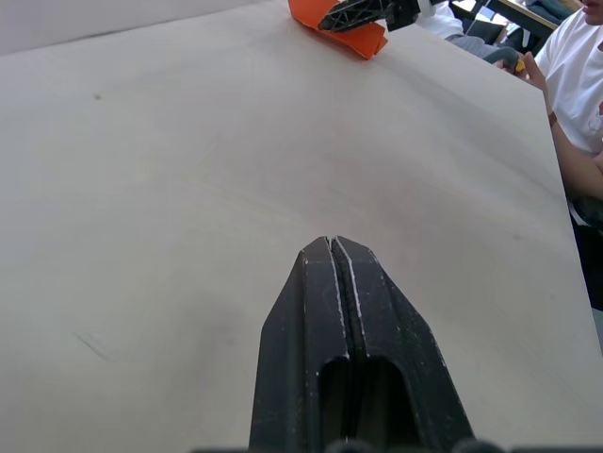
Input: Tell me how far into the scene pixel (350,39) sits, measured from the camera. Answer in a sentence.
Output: That's 0.414 m.
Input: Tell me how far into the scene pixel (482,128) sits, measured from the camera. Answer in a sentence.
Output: That's 0.403 m.
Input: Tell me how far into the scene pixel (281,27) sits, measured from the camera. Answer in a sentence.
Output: That's 0.419 m.
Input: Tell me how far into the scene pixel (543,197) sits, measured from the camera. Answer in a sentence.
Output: That's 0.328 m.
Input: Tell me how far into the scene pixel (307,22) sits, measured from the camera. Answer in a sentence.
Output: That's 0.421 m.
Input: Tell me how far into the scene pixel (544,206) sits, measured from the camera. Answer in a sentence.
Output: That's 0.318 m.
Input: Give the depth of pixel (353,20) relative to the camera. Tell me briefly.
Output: Around 0.391 m.
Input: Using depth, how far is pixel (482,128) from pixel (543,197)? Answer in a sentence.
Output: That's roughly 0.112 m.
